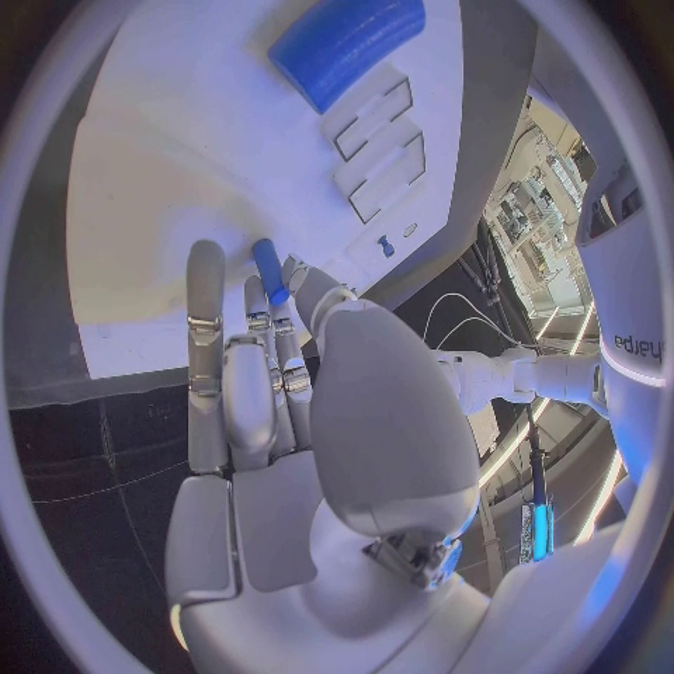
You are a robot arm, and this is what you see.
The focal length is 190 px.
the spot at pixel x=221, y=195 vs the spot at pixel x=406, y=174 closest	The spot at pixel x=221, y=195
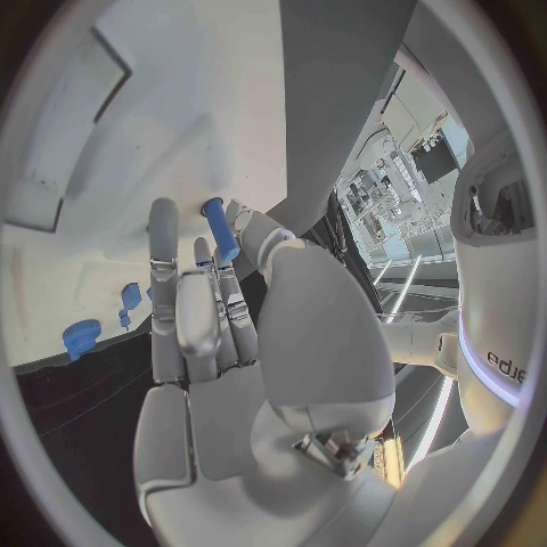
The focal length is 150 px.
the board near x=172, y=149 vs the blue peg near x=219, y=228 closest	The board
